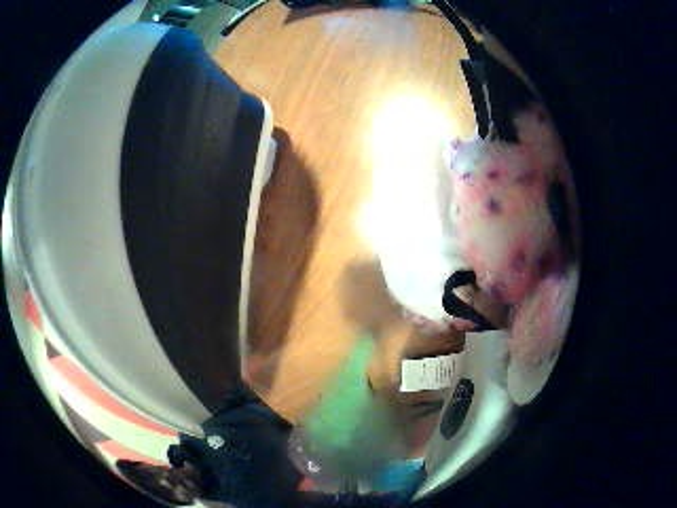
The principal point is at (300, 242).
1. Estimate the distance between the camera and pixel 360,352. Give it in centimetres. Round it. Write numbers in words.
ten centimetres
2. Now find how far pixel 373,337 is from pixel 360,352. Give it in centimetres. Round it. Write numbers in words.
two centimetres
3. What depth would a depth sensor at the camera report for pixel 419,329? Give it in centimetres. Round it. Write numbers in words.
eight centimetres
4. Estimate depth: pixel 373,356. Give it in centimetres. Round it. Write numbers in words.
ten centimetres
